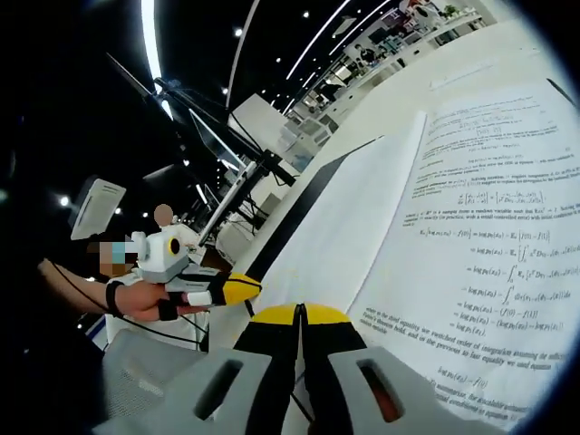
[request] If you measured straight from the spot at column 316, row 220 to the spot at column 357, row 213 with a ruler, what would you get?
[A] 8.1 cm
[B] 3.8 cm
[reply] [A] 8.1 cm
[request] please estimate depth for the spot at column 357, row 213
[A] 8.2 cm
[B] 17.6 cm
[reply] [B] 17.6 cm
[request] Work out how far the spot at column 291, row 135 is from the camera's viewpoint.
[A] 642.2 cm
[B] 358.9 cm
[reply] [B] 358.9 cm
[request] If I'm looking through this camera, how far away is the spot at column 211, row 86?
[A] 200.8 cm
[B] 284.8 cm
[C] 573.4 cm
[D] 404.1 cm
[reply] [B] 284.8 cm
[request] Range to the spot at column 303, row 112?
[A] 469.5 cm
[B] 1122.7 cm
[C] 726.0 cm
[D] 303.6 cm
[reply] [A] 469.5 cm
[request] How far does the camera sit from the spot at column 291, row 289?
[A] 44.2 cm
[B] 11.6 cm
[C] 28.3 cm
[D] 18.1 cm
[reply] [D] 18.1 cm
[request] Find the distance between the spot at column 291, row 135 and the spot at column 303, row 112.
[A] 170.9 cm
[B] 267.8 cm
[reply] [A] 170.9 cm
